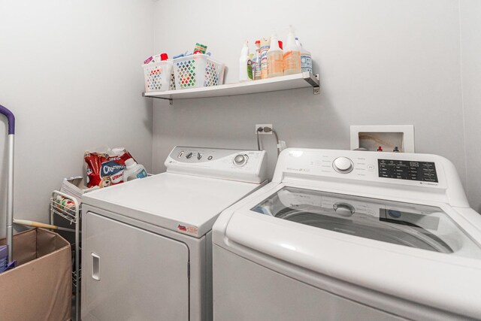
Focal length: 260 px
- What depth does the camera see point x=251, y=174 at (cm)? Digits only.
= 127
- If you stretched a string from the white wall shelf @ x=243, y=87 straight to the white plastic storage basket @ x=198, y=71, how long would it be (cm)? Digits only.
= 27
- Point x=147, y=51 to point x=84, y=158, how far (cm)? Digits only.
= 88
- Out of point x=84, y=158 and point x=358, y=89, which is closer in?
= point x=358, y=89
- Estimate depth: the white wall shelf. (in cm) Digits only.
= 132
